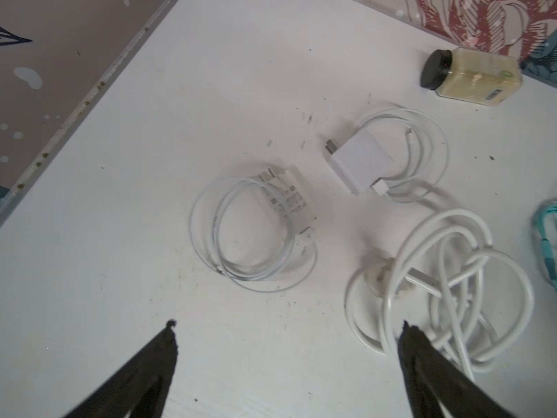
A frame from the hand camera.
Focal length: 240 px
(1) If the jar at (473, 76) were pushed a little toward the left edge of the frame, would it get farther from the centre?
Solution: No.
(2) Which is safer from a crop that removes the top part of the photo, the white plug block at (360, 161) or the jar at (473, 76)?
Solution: The white plug block.
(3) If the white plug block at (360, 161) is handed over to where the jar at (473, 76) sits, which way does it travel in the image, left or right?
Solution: Right.
